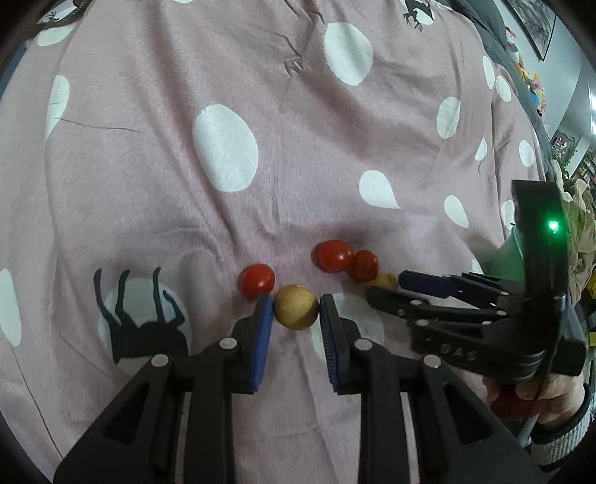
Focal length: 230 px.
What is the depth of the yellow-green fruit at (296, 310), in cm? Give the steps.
Real size: about 2.5 cm
Edges: (296, 284), (296, 330)
Size in pixels = 330 - 284 = 46 px
Distance from the camera = focal length * real size / size in pixels = 230 * 2.5 / 46 = 12.5 cm
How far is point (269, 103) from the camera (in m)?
0.187
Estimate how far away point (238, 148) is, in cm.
16.7
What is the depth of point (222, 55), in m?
0.138
